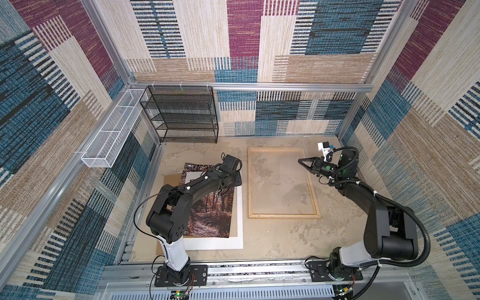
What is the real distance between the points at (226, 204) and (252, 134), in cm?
52.3
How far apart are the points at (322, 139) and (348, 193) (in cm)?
69.7
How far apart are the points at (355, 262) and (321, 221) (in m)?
0.298
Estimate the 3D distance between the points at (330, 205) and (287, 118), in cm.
55.6
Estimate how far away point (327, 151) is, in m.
0.815
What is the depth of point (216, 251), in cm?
80.9
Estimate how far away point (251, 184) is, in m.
1.008
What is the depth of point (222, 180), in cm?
69.3
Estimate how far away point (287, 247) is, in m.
0.818
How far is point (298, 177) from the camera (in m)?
1.039
